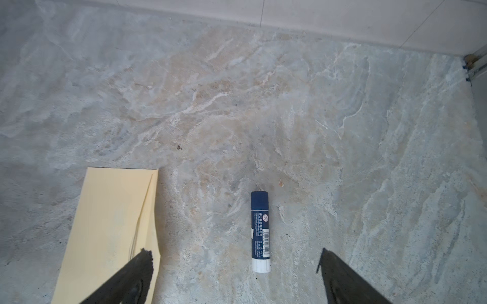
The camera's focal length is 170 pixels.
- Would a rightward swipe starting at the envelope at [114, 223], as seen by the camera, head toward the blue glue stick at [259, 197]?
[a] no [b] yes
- b
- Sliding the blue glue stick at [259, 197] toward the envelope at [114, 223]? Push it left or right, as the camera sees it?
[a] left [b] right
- a
